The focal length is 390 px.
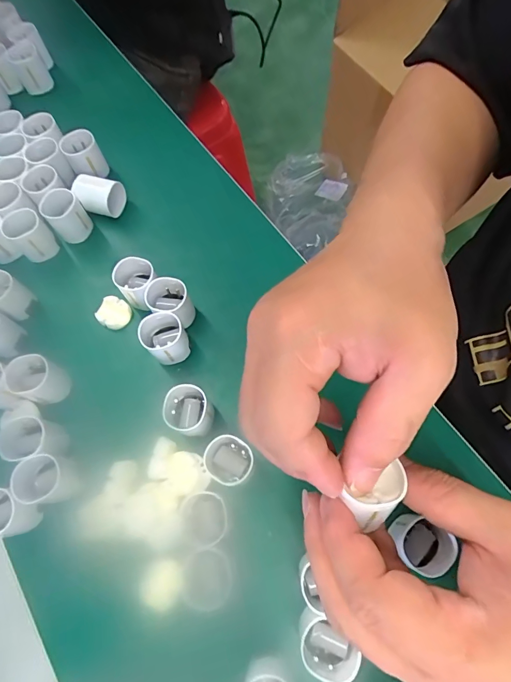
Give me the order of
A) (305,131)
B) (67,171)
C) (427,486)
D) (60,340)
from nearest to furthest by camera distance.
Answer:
(427,486), (60,340), (67,171), (305,131)

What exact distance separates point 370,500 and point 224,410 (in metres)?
0.144

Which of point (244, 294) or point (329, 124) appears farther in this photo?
point (329, 124)

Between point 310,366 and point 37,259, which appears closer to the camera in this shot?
point 310,366

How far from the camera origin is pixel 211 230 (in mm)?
352

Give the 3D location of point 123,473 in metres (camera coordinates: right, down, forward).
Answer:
(-0.088, 0.088, 0.262)

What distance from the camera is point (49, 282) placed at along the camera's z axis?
33.3 cm

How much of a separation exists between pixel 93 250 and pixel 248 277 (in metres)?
0.143

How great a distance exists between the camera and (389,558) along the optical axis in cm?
18.7

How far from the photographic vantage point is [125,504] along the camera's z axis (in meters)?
0.257

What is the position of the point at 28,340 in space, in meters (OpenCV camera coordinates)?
(-0.178, -0.001, 0.308)

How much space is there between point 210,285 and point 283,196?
86.5 cm

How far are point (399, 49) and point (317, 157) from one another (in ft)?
1.189

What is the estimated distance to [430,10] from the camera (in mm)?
1018

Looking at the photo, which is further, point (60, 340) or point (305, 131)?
point (305, 131)

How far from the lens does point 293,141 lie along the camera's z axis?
143.5cm

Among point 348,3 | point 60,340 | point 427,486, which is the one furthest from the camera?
point 348,3

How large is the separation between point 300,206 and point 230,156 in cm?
29.6

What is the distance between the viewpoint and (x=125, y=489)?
259 mm

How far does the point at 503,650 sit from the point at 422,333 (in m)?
0.105

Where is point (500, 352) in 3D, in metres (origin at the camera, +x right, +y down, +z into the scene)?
(0.157, 0.007, 0.251)

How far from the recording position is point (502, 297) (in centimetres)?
25.6

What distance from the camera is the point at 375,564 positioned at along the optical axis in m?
0.144
